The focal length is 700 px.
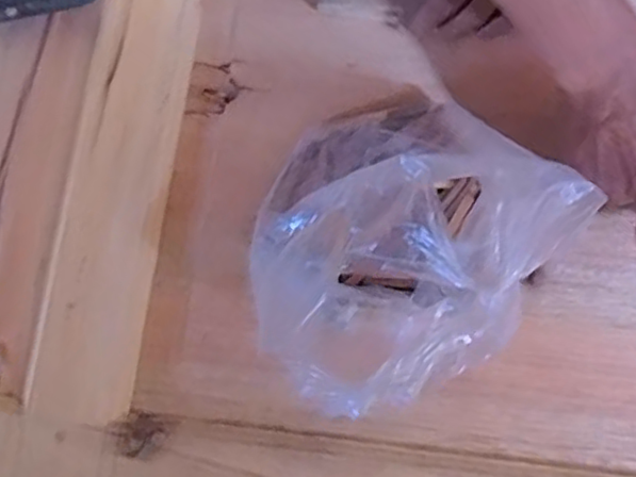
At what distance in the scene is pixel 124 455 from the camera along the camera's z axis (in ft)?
1.527

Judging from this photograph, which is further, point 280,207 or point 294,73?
point 294,73

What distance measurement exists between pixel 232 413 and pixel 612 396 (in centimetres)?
25.8

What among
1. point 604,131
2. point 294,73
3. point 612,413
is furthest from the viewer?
point 294,73

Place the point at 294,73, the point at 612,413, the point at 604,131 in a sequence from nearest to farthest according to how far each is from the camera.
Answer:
the point at 604,131 < the point at 612,413 < the point at 294,73

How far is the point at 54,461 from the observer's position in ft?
1.542

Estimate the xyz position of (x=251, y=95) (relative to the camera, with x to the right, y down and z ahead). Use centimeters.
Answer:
(-4.9, -10.6, 51.8)

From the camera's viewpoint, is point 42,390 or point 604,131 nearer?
point 604,131

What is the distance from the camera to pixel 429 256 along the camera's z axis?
359 millimetres

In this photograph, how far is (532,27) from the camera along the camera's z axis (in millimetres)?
362

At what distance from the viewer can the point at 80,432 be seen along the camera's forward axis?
0.473 meters

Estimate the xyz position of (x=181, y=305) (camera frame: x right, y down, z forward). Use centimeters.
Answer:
(-9.6, 4.7, 49.6)

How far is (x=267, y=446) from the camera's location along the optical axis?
1.550 feet

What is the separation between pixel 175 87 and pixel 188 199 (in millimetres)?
85

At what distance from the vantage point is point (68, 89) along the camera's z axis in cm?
53.2

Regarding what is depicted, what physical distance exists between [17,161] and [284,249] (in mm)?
233

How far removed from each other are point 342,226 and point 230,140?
0.158 metres

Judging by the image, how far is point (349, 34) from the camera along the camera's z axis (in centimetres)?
52.7

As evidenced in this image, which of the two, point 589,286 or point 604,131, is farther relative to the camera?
point 589,286

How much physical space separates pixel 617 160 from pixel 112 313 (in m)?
0.344

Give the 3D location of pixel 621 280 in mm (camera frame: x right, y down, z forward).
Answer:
(212, 29, 478)

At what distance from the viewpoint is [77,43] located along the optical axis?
1.757ft

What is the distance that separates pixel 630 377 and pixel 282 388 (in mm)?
237
